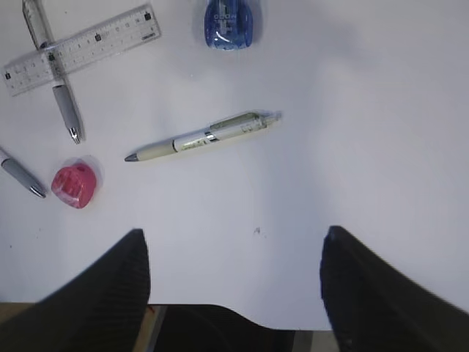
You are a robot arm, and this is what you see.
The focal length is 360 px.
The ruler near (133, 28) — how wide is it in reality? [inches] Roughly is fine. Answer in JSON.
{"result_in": 1}

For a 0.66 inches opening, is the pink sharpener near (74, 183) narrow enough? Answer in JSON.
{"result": false}

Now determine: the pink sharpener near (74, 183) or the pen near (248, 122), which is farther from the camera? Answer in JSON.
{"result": "pink sharpener"}

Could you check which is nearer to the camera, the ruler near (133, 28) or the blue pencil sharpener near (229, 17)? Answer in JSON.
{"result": "blue pencil sharpener"}

